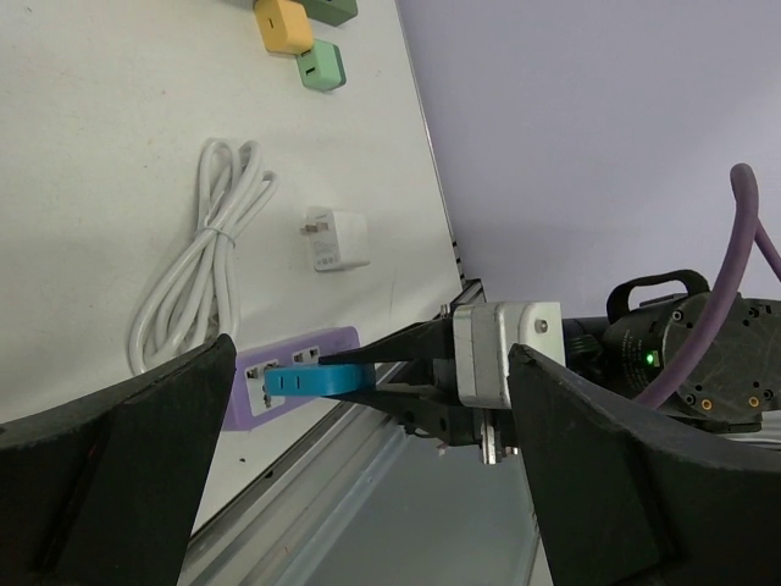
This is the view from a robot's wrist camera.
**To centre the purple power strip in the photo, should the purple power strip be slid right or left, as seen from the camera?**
right

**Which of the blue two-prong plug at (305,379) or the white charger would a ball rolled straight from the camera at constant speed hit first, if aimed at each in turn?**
the blue two-prong plug

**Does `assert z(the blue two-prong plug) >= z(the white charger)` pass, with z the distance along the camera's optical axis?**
no

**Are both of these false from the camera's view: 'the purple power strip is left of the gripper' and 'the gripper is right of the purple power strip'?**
no

